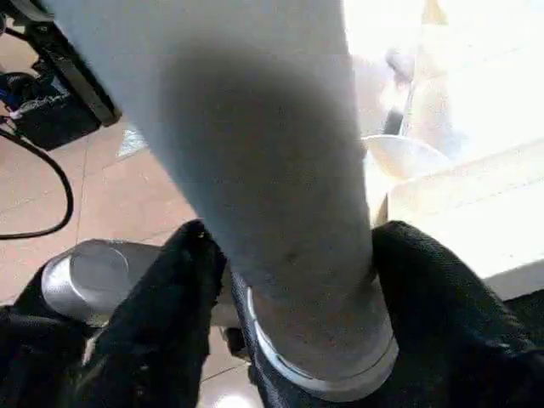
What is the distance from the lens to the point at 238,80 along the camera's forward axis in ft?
0.162

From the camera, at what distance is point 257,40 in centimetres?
4.7

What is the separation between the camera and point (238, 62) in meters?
0.048

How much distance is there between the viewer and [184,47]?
4.7cm

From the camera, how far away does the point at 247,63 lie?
4.8cm

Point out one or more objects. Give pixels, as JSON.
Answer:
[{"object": "black cable", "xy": [70, 200]}, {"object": "white table leg", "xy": [263, 171]}]
